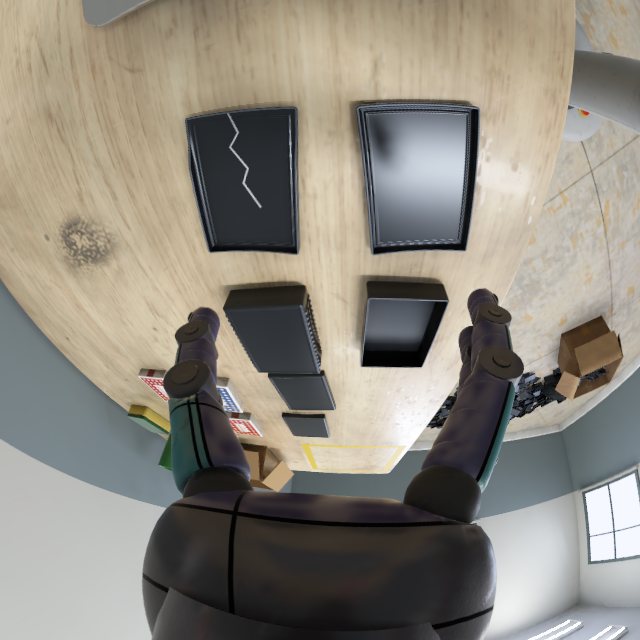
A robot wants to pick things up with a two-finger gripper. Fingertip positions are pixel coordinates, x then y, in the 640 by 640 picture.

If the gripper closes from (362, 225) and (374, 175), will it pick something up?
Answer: No

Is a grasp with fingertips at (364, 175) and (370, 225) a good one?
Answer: No

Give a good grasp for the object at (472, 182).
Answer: [[347, 185], [486, 183]]

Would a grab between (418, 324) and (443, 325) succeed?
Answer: Yes

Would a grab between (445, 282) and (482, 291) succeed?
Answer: No

